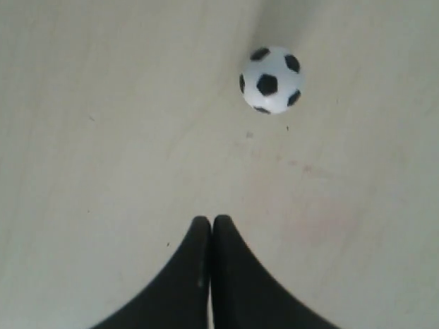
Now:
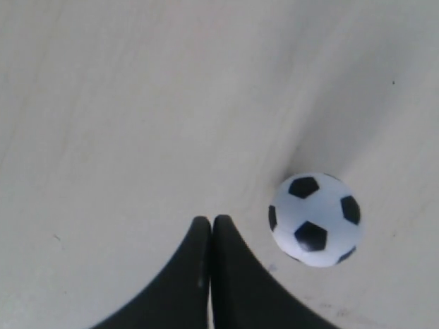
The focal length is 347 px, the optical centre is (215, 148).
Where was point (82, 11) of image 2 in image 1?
out of view
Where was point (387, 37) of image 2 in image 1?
out of view
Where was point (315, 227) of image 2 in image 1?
[269, 77]
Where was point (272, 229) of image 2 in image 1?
[243, 91]
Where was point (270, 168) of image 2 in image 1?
[238, 55]
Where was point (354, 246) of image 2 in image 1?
[298, 90]
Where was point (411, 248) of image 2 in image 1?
[352, 113]
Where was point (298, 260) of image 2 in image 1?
[262, 109]
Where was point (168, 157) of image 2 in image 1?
[161, 52]
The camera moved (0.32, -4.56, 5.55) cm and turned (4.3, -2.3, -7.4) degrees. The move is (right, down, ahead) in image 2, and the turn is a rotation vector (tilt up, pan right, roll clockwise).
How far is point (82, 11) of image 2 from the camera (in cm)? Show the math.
Same point in image 1: out of view, so can't triangulate
Depth ≈ 12.3 cm
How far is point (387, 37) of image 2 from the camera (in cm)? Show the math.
Same point in image 1: out of view, so can't triangulate
Depth ≈ 15.0 cm
